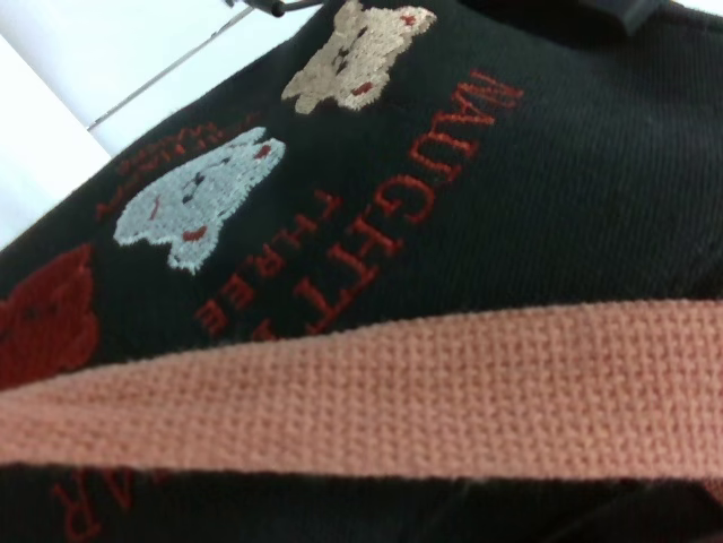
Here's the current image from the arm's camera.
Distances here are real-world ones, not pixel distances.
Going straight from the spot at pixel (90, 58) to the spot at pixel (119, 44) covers 0.03 m.
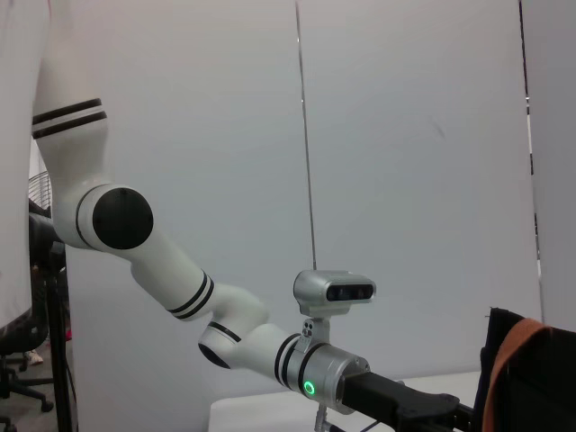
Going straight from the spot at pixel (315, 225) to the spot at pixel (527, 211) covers 0.38 m.
